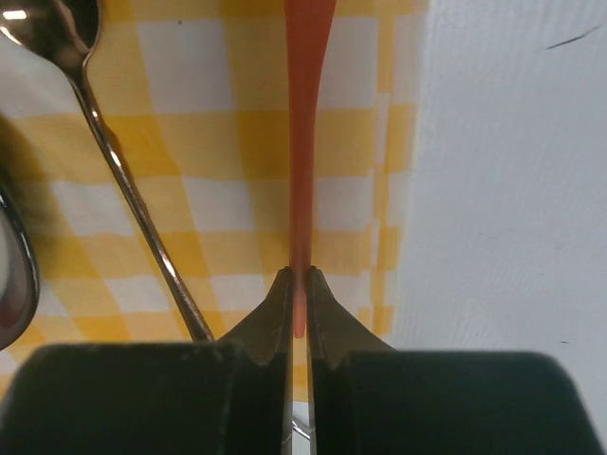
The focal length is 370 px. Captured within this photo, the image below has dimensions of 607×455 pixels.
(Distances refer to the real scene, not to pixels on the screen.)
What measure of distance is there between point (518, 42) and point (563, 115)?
0.033 meters

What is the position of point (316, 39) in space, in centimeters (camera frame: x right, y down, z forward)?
(0.3, -5.5, 10.6)

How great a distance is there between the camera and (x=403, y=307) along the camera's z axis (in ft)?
0.619

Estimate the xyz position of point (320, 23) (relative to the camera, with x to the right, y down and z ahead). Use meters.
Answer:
(0.004, -0.059, 0.103)

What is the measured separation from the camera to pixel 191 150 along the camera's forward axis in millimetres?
129

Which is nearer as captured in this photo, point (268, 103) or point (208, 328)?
point (268, 103)

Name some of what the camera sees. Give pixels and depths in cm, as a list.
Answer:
- spoon (143, 218): 14.6 cm

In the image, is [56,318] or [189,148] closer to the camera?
[189,148]

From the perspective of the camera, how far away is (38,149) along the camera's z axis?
127mm

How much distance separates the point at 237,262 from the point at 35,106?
0.298 feet

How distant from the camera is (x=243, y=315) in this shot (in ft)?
0.622

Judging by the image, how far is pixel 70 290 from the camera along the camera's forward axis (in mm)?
174

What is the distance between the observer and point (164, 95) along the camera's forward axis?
0.117 m

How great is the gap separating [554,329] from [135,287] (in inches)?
8.80

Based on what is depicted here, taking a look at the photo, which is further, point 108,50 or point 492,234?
point 492,234

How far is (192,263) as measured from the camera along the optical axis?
0.165 meters

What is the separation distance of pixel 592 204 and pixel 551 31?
7.7 cm

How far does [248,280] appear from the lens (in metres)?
0.172
